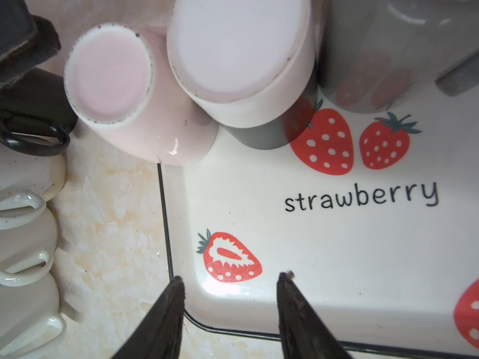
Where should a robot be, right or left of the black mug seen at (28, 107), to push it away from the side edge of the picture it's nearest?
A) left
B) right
A
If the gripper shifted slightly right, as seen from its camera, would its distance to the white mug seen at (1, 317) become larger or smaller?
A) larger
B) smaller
A
